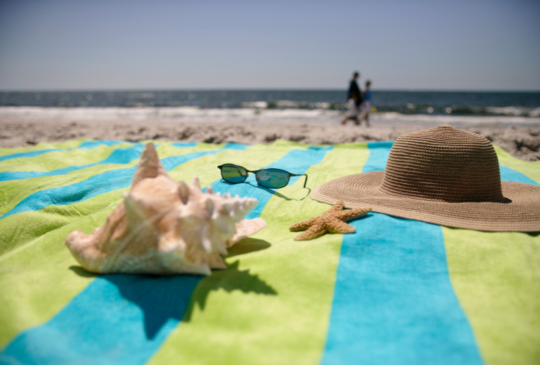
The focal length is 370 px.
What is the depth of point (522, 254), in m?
0.396
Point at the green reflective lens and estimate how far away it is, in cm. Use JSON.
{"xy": [273, 178], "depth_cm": 63.8}
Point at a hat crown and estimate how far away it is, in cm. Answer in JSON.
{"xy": [443, 166], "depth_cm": 50.7}
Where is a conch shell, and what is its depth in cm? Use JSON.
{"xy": [165, 226], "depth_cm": 35.8}
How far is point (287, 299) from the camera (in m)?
0.356
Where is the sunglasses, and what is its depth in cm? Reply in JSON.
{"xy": [260, 176], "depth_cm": 64.4}
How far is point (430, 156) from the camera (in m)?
0.514
